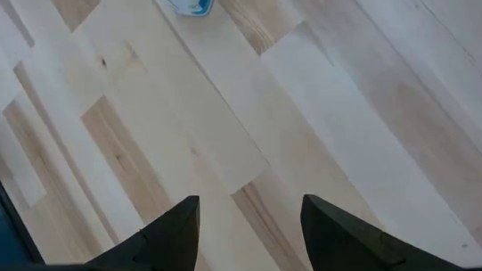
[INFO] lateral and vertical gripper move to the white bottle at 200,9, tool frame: Left 3 cm, then up 9 cm
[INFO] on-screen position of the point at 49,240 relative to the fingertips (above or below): Below
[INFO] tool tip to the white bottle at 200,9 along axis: 17 cm
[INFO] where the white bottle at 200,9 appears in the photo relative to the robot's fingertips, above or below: Above
